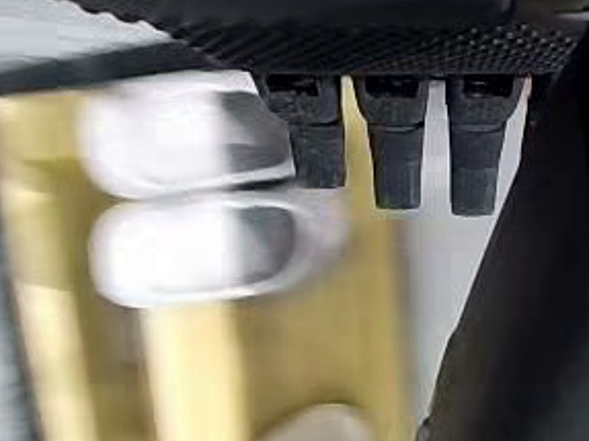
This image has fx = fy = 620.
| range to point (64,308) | 666 mm |
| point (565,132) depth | 57 mm |
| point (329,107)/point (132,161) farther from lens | point (132,161) |
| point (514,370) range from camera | 68 mm |
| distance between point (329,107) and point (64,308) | 581 mm |
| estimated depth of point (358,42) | 80 mm |
